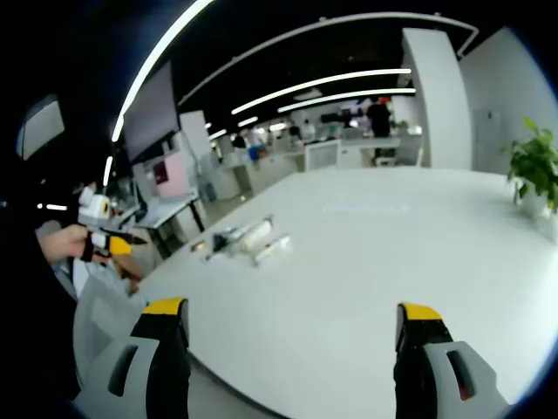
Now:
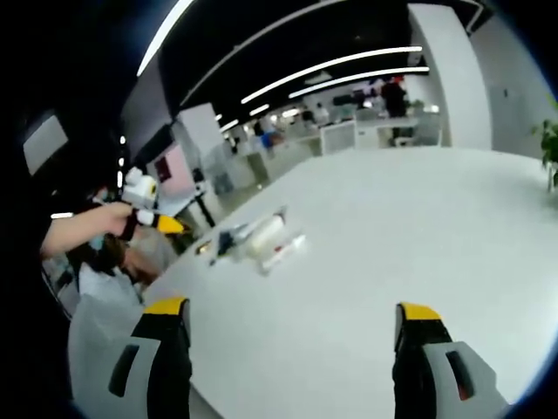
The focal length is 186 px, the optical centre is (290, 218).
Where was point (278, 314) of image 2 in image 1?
[269, 294]
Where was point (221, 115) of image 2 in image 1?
[210, 124]
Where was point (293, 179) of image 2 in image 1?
[279, 191]
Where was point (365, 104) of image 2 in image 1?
[351, 123]
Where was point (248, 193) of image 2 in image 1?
[232, 204]
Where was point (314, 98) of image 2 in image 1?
[302, 113]
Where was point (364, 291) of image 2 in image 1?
[337, 276]
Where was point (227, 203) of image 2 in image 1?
[214, 211]
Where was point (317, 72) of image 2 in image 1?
[308, 89]
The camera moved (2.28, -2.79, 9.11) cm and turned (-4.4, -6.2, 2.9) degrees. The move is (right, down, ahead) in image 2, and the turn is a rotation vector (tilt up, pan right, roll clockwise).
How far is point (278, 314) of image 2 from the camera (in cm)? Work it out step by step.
Same point in image 1: (269, 294)
Lens distortion: too large to triangulate
Depth by eye ≈ 26.6 cm
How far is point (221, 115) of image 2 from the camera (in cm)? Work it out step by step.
Same point in image 1: (210, 124)
Lens distortion: too large to triangulate
Depth by eye ≈ 487.2 cm
